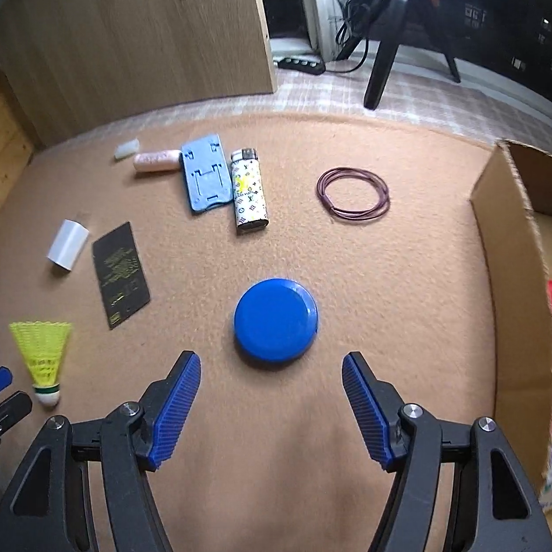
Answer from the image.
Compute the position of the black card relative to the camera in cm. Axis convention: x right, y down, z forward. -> -13.8, -2.4, 21.5
